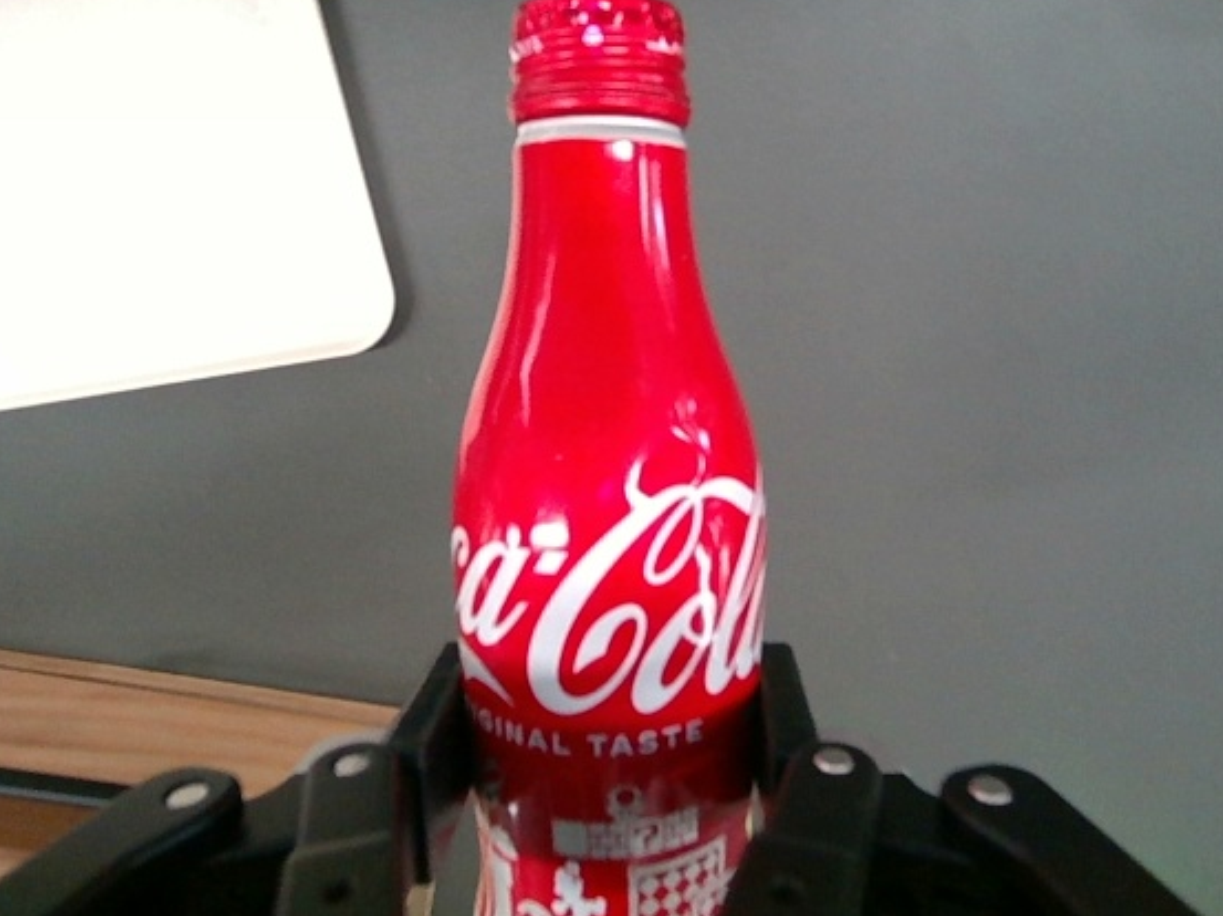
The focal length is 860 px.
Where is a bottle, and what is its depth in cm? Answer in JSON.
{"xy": [607, 503], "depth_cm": 11.8}
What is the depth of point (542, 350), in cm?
12.5
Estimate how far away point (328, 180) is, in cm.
44.9
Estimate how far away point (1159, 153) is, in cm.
46.6
